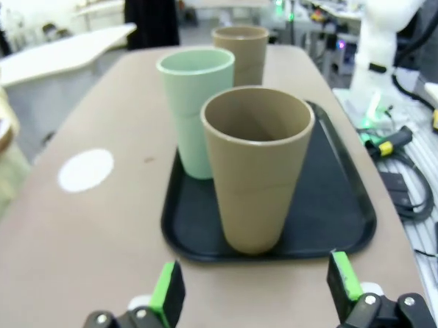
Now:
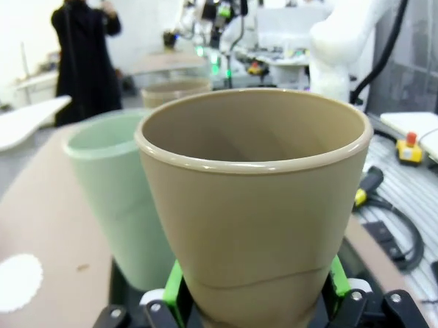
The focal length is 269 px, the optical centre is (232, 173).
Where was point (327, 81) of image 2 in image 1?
[376, 43]
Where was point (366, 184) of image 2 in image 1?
[395, 140]
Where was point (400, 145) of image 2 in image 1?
[436, 115]
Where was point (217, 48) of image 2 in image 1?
out of view
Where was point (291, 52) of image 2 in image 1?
[355, 6]
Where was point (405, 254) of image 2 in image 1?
[414, 206]
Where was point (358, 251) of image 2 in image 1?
[363, 181]
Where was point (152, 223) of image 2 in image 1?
hidden
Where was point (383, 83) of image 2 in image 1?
out of view
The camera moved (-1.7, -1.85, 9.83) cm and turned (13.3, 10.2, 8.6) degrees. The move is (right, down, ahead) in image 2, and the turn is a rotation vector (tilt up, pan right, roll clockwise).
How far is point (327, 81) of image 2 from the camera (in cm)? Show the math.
Match in image 1: (376, 43)
Lens distortion: too large to triangulate
Depth ~ 63.3 cm
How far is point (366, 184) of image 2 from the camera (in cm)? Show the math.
Match in image 1: (395, 140)
Lens distortion: too large to triangulate
Depth ~ 57.8 cm
